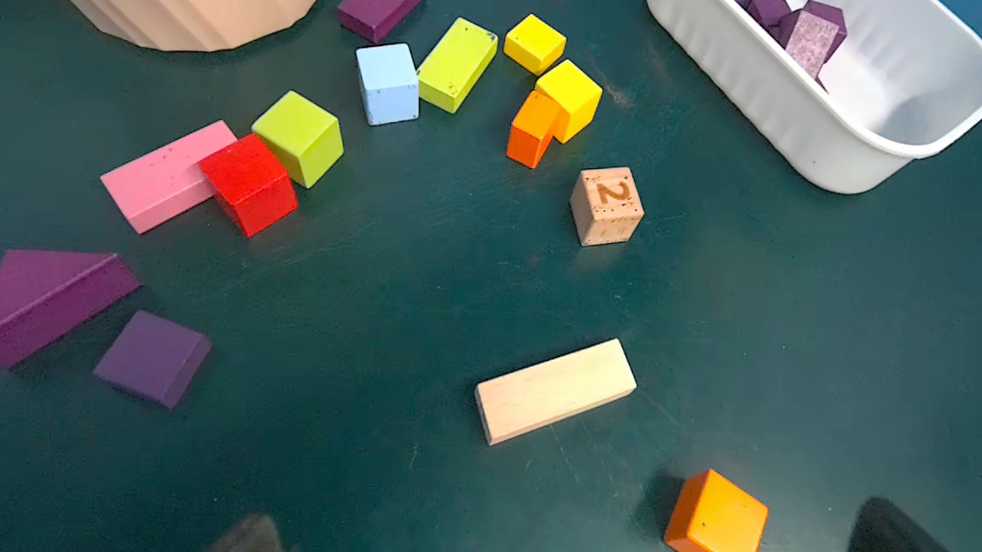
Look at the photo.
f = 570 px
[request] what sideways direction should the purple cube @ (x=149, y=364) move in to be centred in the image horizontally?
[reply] Right
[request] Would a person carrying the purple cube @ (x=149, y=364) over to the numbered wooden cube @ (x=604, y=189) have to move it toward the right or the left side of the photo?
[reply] Right
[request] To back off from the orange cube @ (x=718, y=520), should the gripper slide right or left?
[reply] Left
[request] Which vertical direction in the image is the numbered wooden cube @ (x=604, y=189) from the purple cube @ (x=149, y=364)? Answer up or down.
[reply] Up
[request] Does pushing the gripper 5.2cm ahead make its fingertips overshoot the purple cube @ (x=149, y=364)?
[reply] No
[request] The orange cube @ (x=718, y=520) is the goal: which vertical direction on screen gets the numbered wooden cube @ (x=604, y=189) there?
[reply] Down
